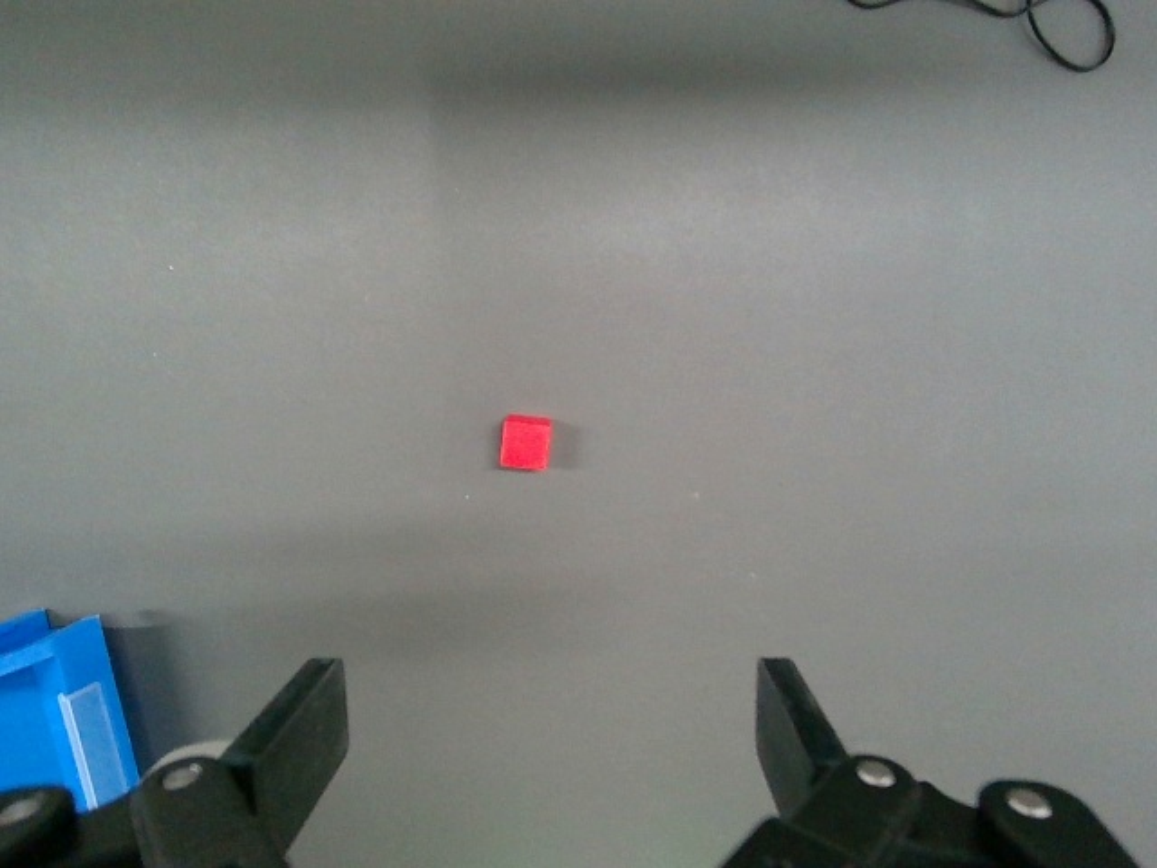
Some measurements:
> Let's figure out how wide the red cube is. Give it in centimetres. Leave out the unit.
3.8
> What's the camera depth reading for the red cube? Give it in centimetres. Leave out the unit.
54.8
